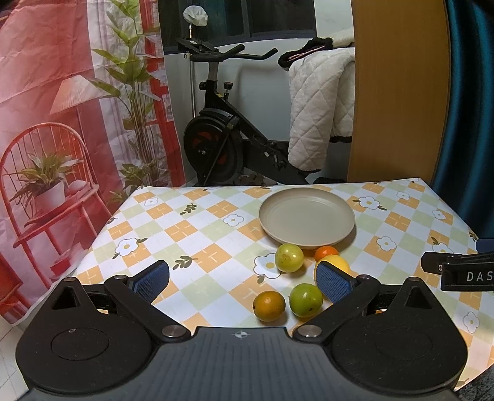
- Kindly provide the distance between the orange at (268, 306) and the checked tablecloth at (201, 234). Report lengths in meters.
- It comes to 0.233 meters.
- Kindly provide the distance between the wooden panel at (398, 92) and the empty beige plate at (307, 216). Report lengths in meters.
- It comes to 0.486 meters.
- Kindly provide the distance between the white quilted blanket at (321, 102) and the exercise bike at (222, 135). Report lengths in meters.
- It comes to 0.663 meters.
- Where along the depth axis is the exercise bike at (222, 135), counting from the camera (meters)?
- Roughly 1.281 meters from the viewpoint.
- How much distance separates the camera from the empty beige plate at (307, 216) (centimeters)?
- Approximately 47.2 centimeters.
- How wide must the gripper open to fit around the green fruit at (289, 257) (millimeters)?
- Just about 47 millimeters.
